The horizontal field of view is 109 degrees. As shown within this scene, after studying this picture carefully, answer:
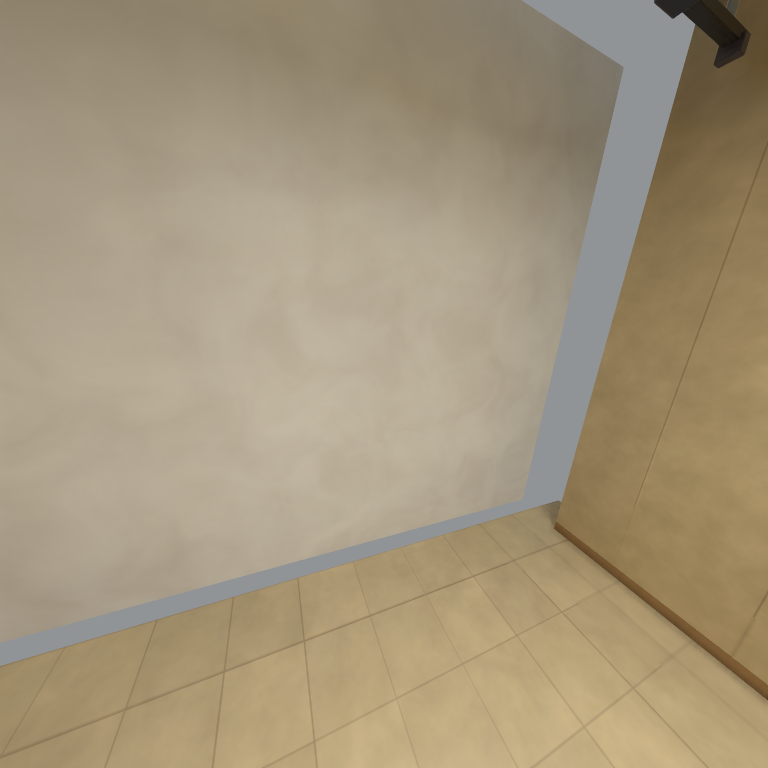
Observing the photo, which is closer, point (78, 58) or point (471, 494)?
point (78, 58)

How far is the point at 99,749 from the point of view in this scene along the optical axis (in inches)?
33.89

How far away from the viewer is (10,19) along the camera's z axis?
2.364 feet

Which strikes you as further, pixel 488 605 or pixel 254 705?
pixel 488 605

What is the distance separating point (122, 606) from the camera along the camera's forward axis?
1.240 metres

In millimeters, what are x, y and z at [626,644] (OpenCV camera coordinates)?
(1097, 1178, 1234)

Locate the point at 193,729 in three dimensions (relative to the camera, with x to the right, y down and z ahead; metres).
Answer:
(-0.637, 1.155, 0.913)

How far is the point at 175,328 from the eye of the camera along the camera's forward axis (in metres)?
1.033

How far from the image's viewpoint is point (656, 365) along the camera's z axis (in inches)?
53.01

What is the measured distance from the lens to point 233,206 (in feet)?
3.276

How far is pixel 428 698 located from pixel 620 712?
71.7cm

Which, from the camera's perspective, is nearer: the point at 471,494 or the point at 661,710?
the point at 661,710

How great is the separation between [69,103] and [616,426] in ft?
8.363

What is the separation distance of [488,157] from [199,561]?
238.7cm

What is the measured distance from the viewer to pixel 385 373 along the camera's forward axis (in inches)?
55.69

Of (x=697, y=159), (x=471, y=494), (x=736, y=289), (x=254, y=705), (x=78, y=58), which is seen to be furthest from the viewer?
(x=471, y=494)

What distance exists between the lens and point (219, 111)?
3.007ft

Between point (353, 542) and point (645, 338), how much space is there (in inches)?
76.17

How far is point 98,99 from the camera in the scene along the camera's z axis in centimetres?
81.3

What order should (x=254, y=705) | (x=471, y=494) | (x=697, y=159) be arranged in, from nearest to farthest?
(x=254, y=705) < (x=697, y=159) < (x=471, y=494)

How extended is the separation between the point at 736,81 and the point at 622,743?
2512 mm

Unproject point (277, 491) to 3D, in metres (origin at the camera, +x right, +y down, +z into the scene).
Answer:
(-0.534, 0.539, 1.369)

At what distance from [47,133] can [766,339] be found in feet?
8.260
